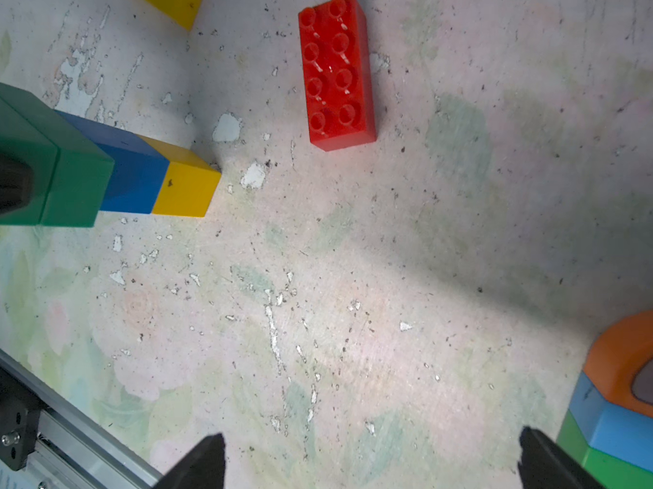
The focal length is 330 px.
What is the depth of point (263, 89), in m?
0.20
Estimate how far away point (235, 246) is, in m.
0.22
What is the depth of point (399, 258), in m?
0.18
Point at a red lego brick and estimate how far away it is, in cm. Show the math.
Location: (332, 23)
Edge pixels: (303, 75), (370, 69)
Size in the image = √((370 − 303)² + (75 − 69)²) = 67 px
Actual size ≈ 3.5 cm
Depth = focal length × actual size / size in the image = 330 × 3.5 / 67 = 17.2 cm
